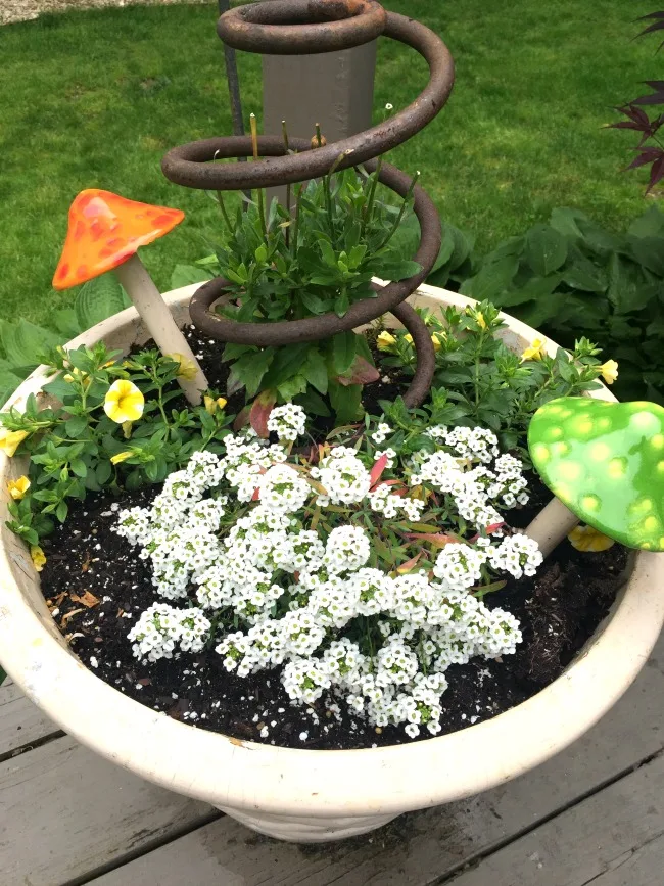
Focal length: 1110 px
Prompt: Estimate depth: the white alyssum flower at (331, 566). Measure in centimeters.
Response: Around 71.9 centimeters

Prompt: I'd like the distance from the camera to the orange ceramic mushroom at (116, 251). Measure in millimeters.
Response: Around 753 millimeters

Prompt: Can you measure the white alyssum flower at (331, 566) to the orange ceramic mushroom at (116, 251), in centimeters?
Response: Around 25.7 centimeters

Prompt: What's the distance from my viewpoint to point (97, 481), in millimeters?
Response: Around 832 millimeters

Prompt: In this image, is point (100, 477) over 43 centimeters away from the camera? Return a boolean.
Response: True

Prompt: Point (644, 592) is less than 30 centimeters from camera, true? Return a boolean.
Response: False

